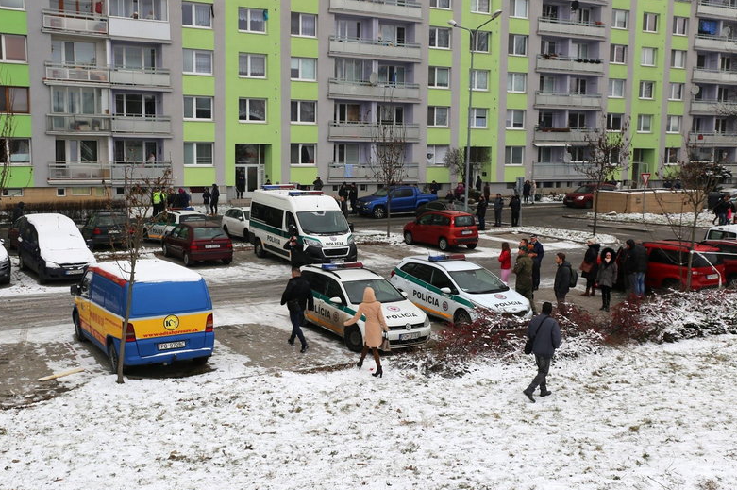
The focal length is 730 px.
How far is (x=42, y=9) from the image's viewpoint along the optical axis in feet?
128

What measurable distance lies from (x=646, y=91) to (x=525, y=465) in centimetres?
6051

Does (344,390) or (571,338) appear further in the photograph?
(571,338)

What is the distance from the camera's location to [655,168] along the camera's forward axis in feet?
212

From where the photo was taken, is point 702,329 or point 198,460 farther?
point 702,329

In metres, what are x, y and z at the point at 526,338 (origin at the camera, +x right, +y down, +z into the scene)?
(3.19, 1.89, 14.79)

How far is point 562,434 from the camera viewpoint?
1043 centimetres

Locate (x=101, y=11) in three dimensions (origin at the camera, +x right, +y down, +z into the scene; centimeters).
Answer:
(-1499, -1308, 4079)

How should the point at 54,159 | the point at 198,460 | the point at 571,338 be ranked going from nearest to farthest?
the point at 198,460 → the point at 571,338 → the point at 54,159

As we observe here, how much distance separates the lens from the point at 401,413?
36.7 feet

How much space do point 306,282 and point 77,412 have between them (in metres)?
5.66

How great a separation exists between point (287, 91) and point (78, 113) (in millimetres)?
12775

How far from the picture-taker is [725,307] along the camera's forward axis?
1726 cm

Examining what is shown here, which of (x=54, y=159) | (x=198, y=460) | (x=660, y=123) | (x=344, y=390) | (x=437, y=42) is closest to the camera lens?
(x=198, y=460)

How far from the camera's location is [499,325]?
15014 millimetres

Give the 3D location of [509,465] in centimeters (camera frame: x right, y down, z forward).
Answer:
(179, 281, 929)

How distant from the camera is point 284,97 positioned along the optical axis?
46.3 meters

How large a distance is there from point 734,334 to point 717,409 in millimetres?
5586

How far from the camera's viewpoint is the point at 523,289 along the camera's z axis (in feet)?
60.1

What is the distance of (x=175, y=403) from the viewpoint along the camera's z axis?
37.7 feet

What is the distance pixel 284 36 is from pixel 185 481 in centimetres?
4046

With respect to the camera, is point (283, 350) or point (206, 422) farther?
point (283, 350)

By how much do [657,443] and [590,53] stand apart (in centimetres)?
5475
